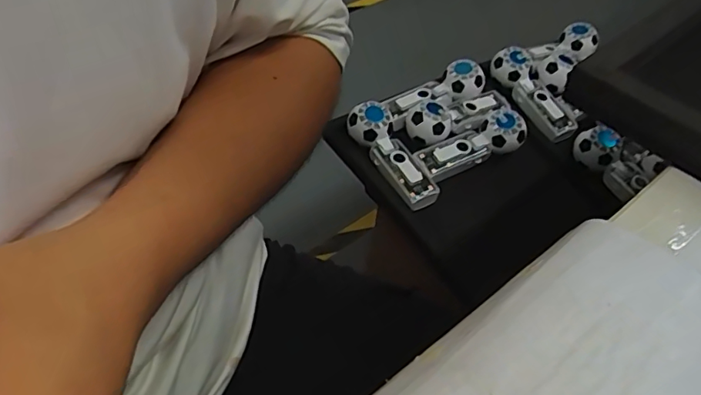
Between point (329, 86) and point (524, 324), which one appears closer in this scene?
point (524, 324)

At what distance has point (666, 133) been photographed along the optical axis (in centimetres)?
27.4

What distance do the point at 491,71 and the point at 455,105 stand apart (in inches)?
4.56

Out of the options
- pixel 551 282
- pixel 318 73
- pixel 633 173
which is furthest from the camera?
pixel 633 173

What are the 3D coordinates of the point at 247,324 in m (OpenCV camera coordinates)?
(-0.072, 0.090, 0.372)

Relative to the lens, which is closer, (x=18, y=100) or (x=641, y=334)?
(x=18, y=100)

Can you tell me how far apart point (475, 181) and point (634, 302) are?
0.547 m

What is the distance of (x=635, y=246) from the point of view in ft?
0.820

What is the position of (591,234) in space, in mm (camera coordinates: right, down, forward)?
(117, 18, 256)

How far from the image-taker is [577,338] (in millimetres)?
211

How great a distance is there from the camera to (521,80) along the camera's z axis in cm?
83.4

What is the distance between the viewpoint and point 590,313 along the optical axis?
21.9 centimetres

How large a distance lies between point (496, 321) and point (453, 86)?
0.627 meters

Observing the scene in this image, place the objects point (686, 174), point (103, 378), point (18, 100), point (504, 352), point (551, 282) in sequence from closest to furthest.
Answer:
point (103, 378), point (18, 100), point (504, 352), point (551, 282), point (686, 174)

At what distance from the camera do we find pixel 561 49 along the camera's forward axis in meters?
0.926

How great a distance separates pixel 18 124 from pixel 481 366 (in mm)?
193

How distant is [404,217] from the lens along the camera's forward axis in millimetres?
666

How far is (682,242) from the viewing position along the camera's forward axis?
25.4cm

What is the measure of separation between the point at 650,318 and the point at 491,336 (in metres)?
0.067

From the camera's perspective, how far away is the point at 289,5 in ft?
0.951

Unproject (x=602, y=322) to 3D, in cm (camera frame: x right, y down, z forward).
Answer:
(10.3, 5.1, 21.6)

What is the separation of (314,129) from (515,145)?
1.555 ft

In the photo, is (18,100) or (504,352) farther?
(504,352)
